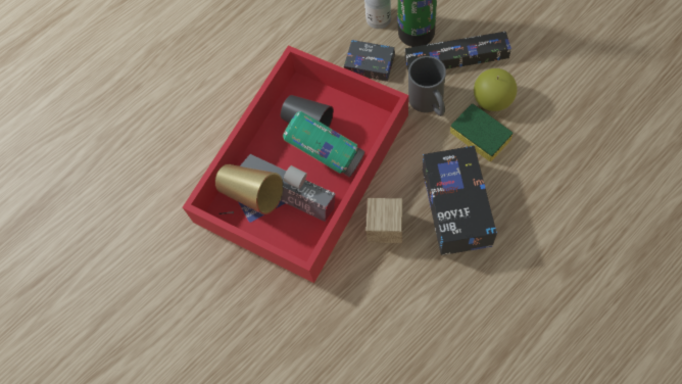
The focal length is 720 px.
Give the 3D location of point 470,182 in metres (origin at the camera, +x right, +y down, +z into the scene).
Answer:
(0.227, -0.017, 1.271)

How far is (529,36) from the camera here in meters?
1.462

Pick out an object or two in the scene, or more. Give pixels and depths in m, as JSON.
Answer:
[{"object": "cap", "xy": [295, 177], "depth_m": 1.288}, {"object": "box", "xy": [464, 50], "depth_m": 1.420}, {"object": "cup", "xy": [248, 187], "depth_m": 1.263}]

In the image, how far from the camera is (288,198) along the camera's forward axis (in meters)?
1.329

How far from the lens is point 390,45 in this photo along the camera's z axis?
4.856 ft

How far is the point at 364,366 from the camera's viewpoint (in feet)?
4.023

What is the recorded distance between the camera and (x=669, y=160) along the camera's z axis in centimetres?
133.0

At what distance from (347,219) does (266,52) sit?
1.364 feet

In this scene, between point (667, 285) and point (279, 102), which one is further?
point (279, 102)

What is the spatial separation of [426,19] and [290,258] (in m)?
0.536

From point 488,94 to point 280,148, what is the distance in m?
0.408

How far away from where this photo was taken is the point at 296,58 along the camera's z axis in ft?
4.647

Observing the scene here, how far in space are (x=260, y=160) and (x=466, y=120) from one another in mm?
393

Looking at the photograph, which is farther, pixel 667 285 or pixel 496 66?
pixel 496 66

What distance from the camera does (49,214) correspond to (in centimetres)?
138.9

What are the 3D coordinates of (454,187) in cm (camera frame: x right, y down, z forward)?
(20.0, -0.8, 126.9)

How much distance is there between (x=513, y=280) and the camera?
1.264 m
